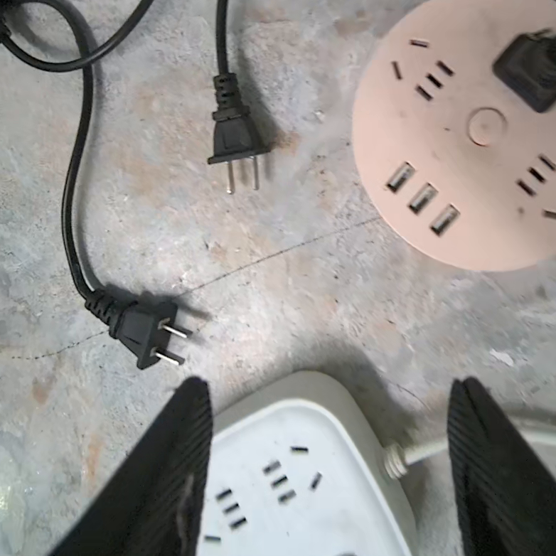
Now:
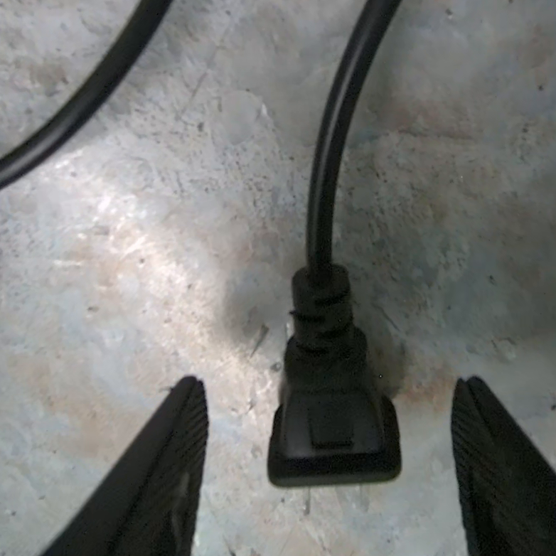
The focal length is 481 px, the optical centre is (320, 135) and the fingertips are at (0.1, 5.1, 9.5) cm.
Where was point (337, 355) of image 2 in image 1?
[231, 104]
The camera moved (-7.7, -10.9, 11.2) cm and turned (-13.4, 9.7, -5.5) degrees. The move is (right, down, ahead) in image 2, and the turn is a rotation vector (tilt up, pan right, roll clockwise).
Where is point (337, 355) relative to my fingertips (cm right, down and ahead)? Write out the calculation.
Same point in image 1: (231, 104)
Lens distortion: small
Corrected for the turn = (231, 104) rotated by (13.4, -9.7, 5.5) degrees = (146, -31)
Shift in y = -31 − 355 = -386 px
Pixels from centre = -31 − 135 = -166 px
Depth = (focal length × move down − pixels from centre × move ahead) / shift = (481 × (-10.9) − (-166) × 11.2) / (-386) = (-5242.9 − (-1859.2)) / (-386) = -3383.7 / (-386) = 8.8 cm
Right of the camera ≈ 0.3 cm
Down from the camera ≈ 3.7 cm
Offset = (right, down, depth) − fingertips = (0.3, 3.7, 8.8) − (0.1, 5.1, 9.5) = (0.2, -1.4, -0.7) cm
Is that point where the fingertips would close? maybe
